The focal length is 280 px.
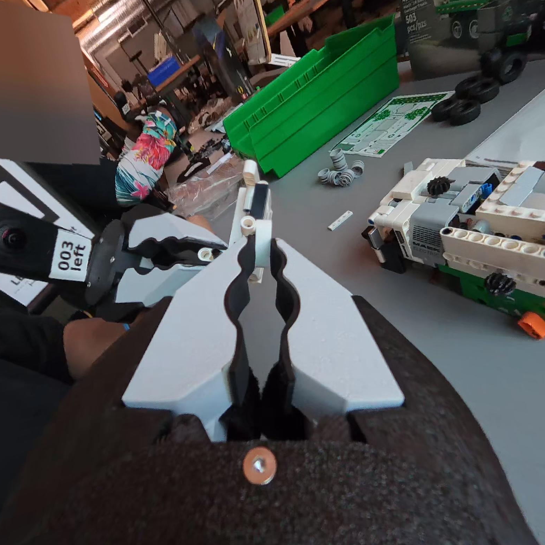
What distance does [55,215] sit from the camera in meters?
0.532

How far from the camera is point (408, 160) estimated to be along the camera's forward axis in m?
0.348

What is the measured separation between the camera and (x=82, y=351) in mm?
380

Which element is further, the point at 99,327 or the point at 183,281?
the point at 99,327

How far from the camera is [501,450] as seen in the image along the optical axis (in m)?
0.148

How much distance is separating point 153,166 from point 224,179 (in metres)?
0.462

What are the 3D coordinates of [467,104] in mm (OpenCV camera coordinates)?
(229, -200, 339)

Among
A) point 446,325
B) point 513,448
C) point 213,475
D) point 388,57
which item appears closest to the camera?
point 213,475

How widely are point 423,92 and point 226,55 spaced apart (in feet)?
3.611

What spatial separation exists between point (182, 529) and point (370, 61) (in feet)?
1.906

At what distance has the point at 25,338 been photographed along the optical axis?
0.344 m

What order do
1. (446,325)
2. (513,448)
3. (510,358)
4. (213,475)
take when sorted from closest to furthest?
(213,475) < (513,448) < (510,358) < (446,325)

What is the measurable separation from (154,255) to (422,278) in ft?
0.695

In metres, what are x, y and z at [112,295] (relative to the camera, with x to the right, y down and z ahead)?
(-0.119, 0.017, 0.206)

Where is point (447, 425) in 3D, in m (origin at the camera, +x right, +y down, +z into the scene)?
(0.037, 0.032, 0.061)

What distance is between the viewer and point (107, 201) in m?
0.818

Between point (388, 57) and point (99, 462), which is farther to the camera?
point (388, 57)

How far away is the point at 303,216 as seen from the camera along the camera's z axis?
387 millimetres

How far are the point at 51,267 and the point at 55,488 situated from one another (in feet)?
0.703

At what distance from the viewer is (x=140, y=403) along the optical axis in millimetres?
63

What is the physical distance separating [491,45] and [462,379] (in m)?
0.438

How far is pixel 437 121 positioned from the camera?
0.369 meters

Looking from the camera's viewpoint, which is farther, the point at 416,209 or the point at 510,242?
the point at 416,209
